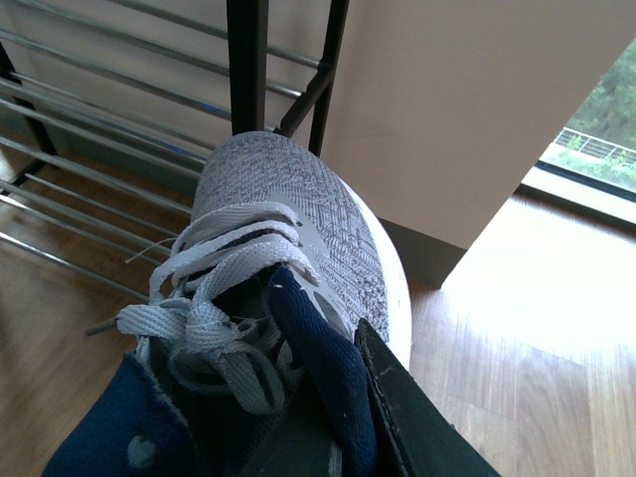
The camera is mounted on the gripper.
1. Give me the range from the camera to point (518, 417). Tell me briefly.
23.8 inches or so.
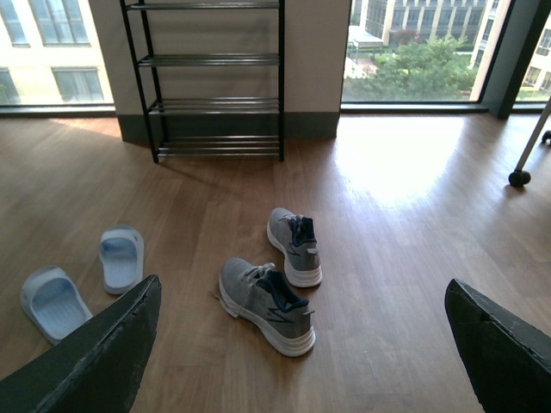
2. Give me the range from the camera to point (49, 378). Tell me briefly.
2.4 inches or so.
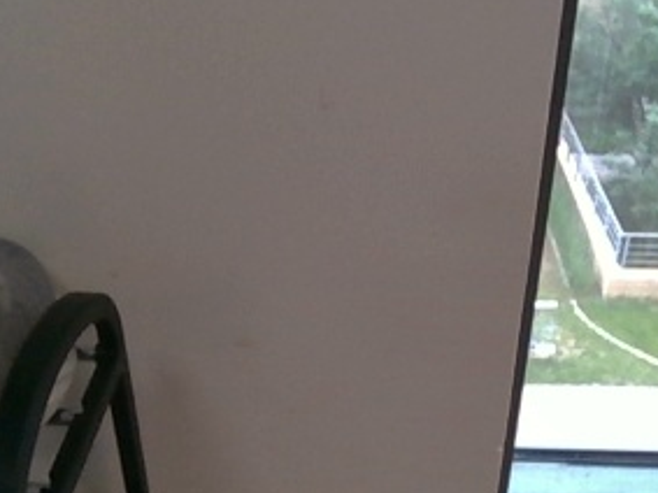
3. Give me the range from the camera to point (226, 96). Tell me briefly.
20.3 inches or so.
